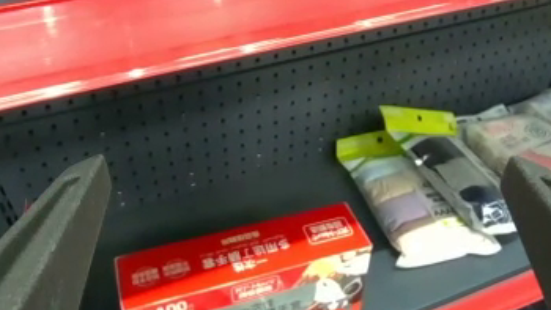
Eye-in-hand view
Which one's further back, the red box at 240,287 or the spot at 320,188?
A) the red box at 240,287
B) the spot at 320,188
B
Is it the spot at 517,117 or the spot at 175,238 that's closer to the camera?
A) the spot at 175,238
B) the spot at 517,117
A
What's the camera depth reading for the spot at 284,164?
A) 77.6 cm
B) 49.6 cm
A
